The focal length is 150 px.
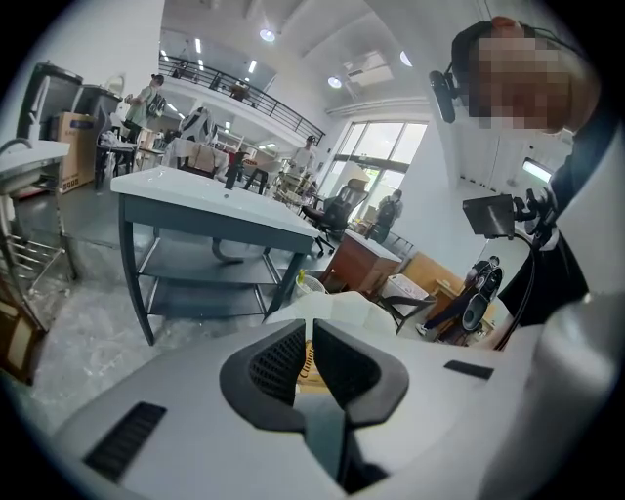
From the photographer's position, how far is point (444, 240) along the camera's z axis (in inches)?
102.47

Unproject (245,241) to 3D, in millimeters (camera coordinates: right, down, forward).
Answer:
(-219, -16, 465)

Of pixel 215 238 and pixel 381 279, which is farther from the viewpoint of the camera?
pixel 381 279

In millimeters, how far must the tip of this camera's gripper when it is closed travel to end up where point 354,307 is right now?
733

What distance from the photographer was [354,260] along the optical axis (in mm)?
1227

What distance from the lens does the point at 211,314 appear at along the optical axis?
64.5cm

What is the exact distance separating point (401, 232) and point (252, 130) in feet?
20.862

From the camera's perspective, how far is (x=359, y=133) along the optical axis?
5113 mm

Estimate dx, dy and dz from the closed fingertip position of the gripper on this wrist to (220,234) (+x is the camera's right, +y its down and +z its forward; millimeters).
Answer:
(-286, -89, 298)

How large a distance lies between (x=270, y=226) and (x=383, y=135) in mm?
6259

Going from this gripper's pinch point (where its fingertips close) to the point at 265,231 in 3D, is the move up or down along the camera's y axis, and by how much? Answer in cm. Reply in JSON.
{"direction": "up", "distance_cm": 10.3}

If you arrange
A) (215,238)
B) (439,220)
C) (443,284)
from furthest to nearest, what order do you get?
1. (439,220)
2. (443,284)
3. (215,238)

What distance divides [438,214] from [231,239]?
3.998m

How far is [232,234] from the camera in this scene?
43.0 centimetres

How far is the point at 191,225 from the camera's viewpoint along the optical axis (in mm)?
348

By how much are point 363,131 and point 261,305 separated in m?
6.921

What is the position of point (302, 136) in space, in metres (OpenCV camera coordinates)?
(-0.424, -4.906, 5.680)

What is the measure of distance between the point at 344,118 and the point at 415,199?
522.5cm

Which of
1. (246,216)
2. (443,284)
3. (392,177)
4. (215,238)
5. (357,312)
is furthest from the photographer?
(392,177)

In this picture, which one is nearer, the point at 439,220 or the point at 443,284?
the point at 443,284

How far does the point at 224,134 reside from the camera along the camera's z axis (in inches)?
170.09

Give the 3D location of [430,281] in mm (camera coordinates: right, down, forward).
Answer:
(2439, 726, 2541)

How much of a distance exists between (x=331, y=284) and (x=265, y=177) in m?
1.189

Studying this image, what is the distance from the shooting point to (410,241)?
313.3cm

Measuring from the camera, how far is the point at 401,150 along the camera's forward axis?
3.865 meters

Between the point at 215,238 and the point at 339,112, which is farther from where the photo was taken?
the point at 339,112

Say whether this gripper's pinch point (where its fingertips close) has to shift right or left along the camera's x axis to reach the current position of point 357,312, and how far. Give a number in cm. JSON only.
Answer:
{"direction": "right", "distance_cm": 24.2}
